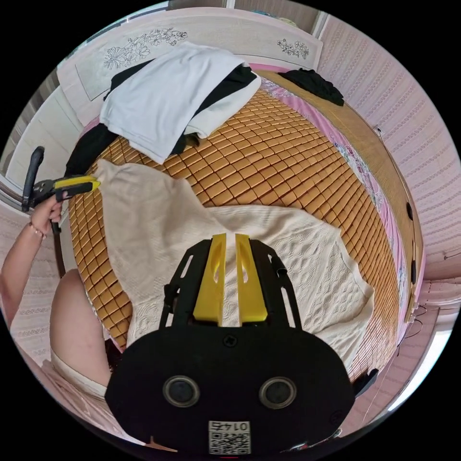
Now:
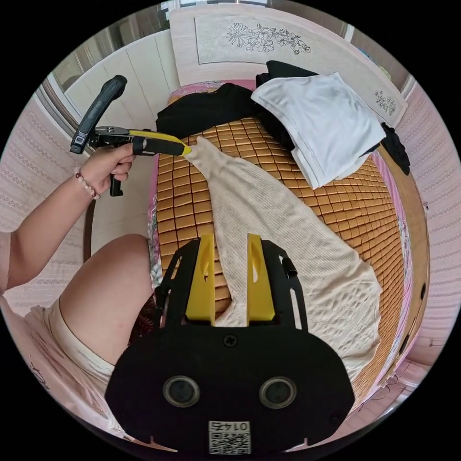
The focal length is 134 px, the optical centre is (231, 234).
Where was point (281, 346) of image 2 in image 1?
on the gripper
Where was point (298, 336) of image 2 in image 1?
on the gripper
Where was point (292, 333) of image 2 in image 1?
on the gripper
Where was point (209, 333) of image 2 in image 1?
on the gripper
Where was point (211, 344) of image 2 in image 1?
on the gripper
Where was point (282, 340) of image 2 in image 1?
on the gripper
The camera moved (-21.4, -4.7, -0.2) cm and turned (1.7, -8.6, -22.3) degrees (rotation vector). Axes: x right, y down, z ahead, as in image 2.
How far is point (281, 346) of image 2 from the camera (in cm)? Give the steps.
Same point in image 1: it moves with the camera, so can't triangulate
Depth ≈ 4.0 cm
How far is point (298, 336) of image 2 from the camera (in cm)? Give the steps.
Same point in image 1: it moves with the camera, so can't triangulate
Depth ≈ 4.3 cm
